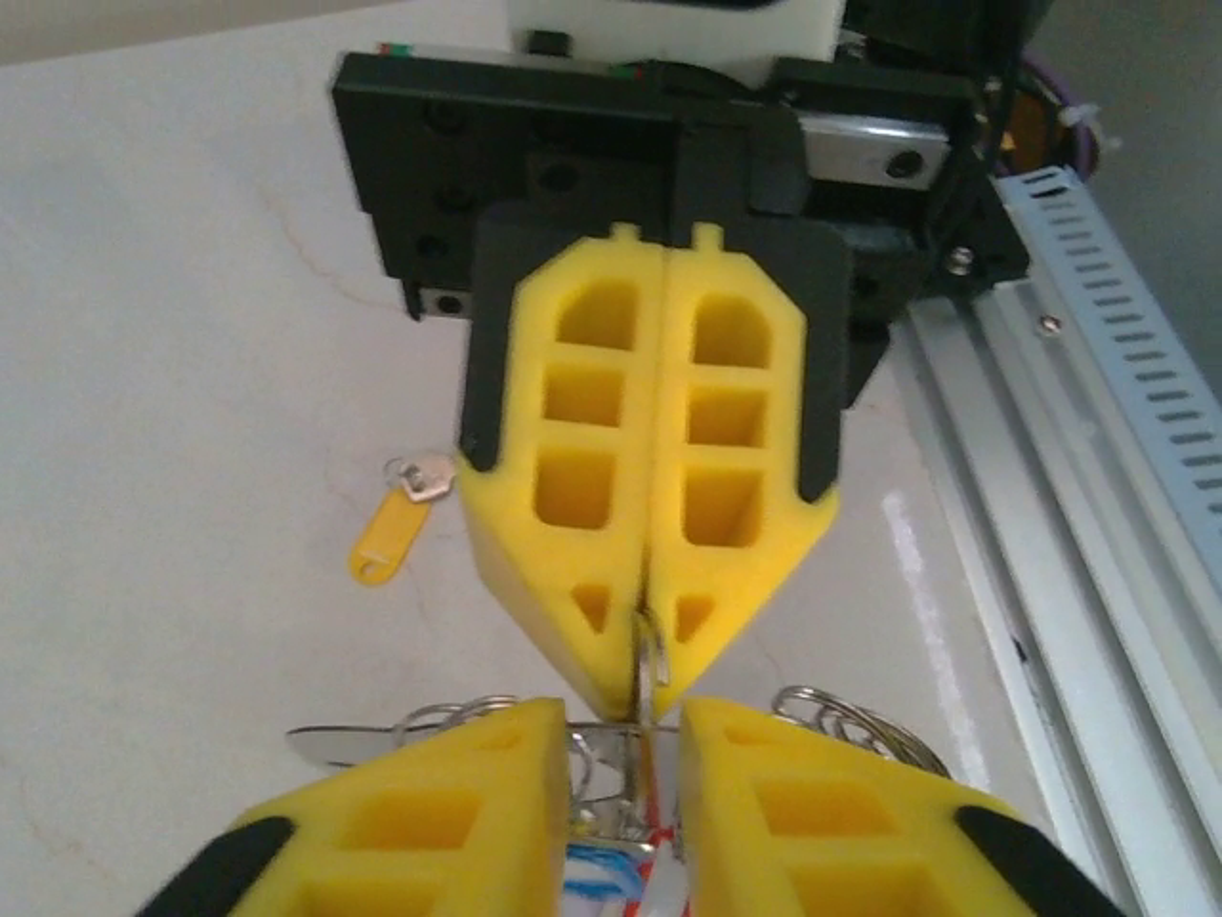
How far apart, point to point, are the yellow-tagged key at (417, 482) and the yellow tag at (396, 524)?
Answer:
approximately 2.2 centimeters
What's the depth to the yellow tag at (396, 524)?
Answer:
approximately 33.0 centimeters
